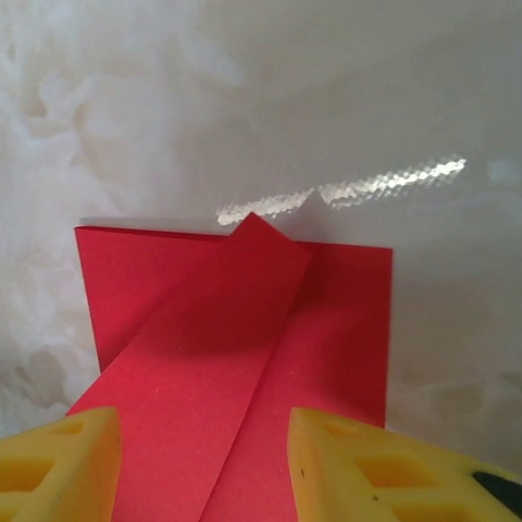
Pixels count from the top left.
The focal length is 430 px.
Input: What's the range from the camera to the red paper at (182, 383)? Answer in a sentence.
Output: Relative to the camera, the red paper at (182, 383) sits at a depth of 12.6 cm.
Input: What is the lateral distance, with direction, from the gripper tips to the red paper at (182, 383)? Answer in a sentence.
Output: In the left-right direction, the red paper at (182, 383) is displaced from the claw by 0.7 cm left.
